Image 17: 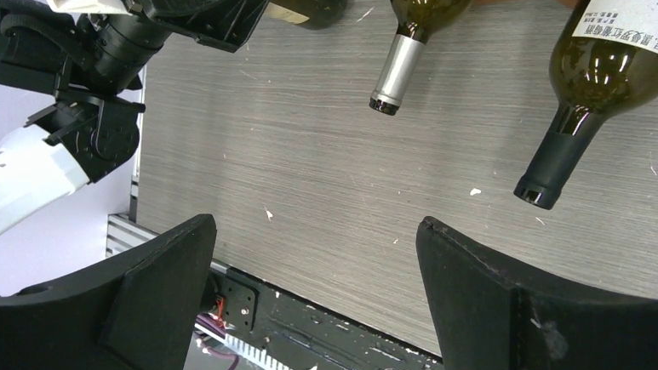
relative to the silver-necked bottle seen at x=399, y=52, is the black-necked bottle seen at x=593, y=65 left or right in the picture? Right
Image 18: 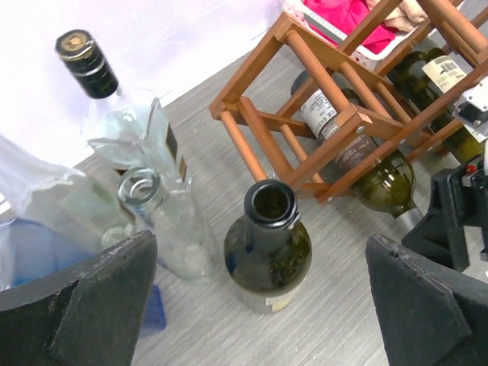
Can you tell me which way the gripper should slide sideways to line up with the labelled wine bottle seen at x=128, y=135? Left
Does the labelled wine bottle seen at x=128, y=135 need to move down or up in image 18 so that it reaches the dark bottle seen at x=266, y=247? Down
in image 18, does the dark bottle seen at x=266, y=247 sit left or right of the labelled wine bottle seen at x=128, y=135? Right
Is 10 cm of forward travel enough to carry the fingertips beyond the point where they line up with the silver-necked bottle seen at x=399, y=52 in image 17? No
